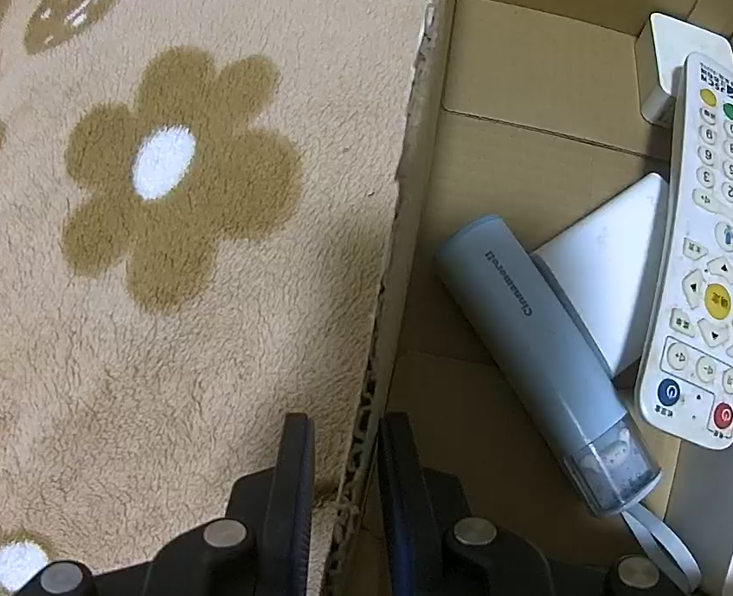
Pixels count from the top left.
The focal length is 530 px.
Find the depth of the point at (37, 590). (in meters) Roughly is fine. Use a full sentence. In this image, the depth of the point at (37, 590) is roughly 0.06 meters.
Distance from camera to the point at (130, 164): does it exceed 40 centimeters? No.
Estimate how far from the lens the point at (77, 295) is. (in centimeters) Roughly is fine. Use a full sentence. The point at (77, 295) appears at a camera distance of 20 centimeters.
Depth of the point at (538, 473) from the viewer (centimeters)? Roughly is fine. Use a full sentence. The distance from the camera to the point at (538, 473) is 17 centimeters.
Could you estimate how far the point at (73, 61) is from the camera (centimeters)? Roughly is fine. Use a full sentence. Looking through the camera, the point at (73, 61) is about 23 centimeters away.
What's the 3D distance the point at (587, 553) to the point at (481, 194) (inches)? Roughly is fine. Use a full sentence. The actual distance between the point at (587, 553) and the point at (481, 194) is close to 5 inches.
